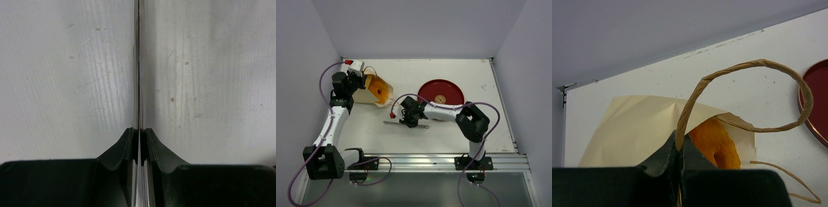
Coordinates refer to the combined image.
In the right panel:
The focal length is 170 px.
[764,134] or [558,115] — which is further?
[558,115]

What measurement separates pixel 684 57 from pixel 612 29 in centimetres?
21.3

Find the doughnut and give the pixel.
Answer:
(718, 142)

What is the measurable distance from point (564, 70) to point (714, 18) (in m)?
0.468

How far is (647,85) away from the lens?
487 millimetres

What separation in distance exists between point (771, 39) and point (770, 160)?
1.285 feet

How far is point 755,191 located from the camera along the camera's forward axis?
0.031 m

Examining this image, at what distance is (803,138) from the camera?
14.74 inches

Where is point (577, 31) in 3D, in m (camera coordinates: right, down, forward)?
(-0.284, -0.179, 0.409)

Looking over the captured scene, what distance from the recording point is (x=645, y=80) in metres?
0.498

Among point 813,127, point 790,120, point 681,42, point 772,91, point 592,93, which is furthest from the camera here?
point 681,42

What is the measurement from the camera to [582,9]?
0.373 m

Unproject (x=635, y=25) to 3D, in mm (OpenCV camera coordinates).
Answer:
(-153, -212, 445)

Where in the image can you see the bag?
(634,125)

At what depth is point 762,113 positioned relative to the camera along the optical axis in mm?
413

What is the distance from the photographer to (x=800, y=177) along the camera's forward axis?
33.7 centimetres

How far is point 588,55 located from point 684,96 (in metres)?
0.296

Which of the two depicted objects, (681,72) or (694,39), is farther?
(694,39)

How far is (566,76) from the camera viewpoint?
1.637 feet
